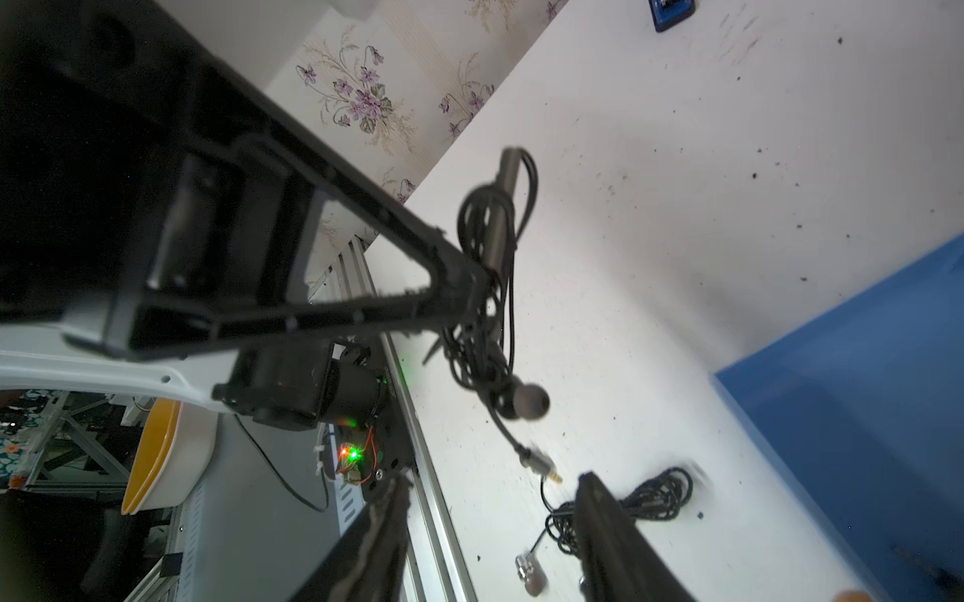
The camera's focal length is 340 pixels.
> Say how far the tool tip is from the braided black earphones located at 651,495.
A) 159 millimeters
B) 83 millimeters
A) 159 millimeters
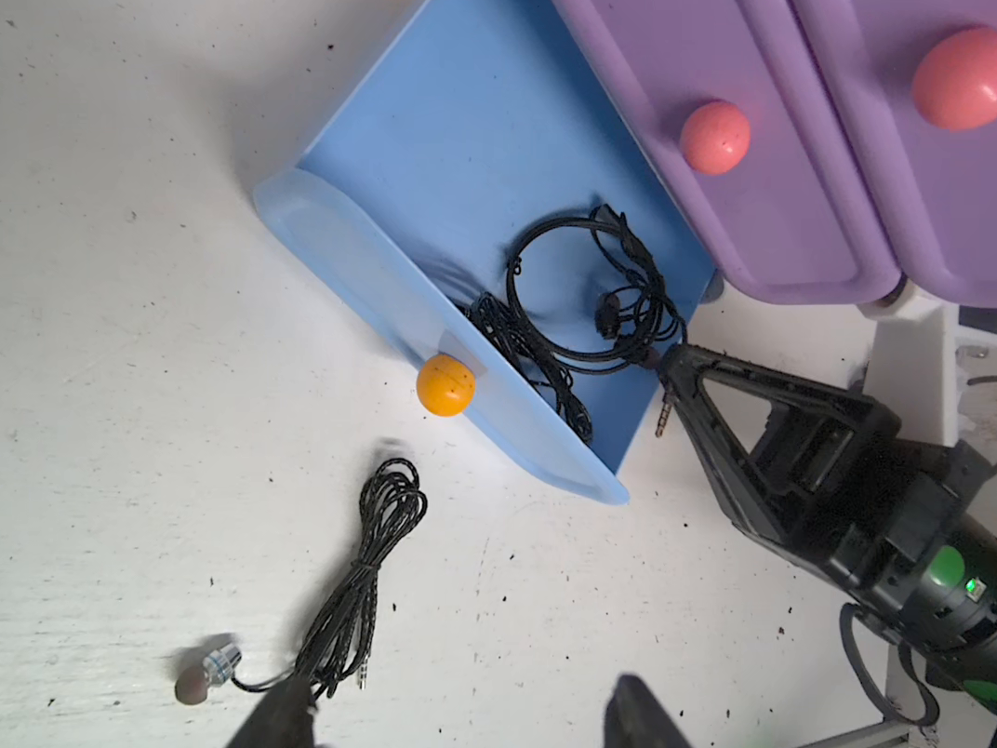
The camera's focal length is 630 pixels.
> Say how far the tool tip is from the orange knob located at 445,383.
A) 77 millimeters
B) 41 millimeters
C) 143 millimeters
C) 143 millimeters
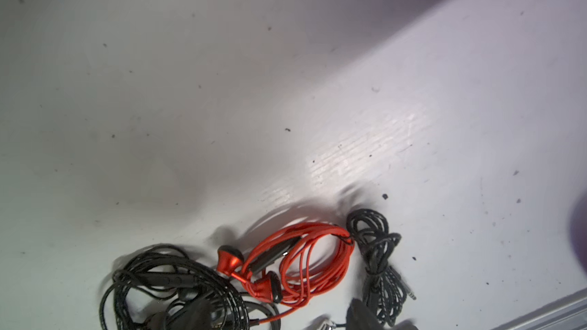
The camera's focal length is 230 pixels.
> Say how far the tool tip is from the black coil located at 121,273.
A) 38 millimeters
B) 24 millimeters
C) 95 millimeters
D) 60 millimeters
C) 95 millimeters
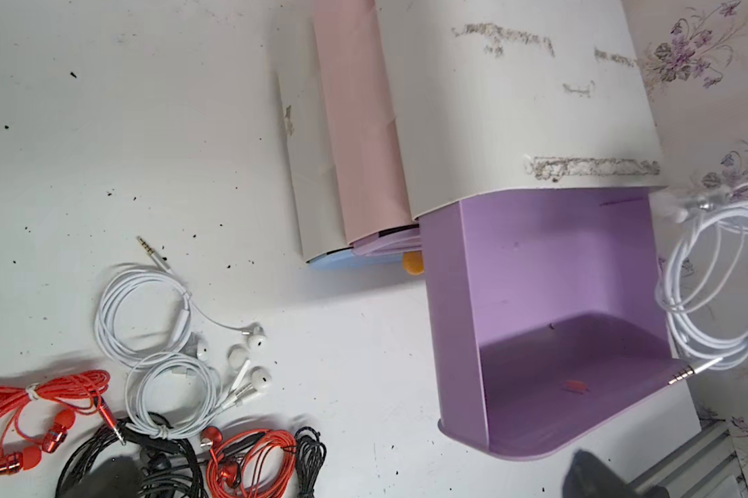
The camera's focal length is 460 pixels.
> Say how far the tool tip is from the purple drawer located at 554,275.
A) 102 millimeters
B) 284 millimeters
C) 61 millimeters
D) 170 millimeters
B) 284 millimeters
